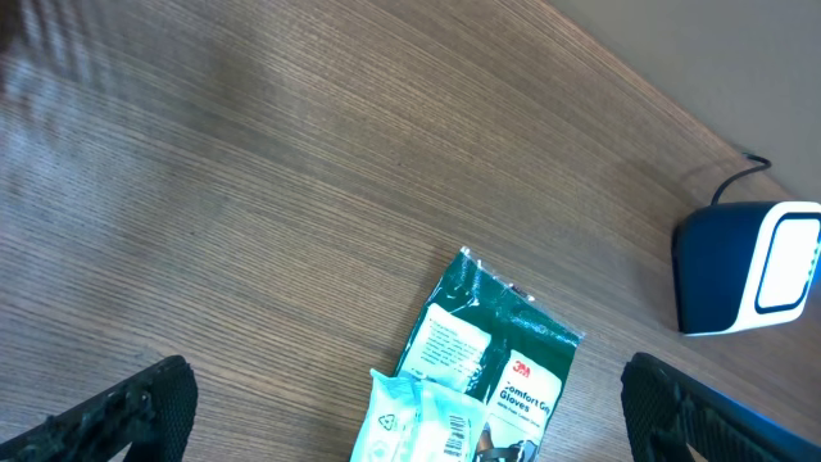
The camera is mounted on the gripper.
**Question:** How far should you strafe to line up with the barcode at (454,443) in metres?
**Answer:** 0.028 meters to the right

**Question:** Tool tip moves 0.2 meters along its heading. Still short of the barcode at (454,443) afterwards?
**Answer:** Nope

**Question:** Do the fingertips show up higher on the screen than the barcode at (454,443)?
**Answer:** Yep

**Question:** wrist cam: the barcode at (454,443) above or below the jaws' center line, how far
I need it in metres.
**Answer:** 0.158 meters down

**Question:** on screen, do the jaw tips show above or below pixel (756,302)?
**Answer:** Below

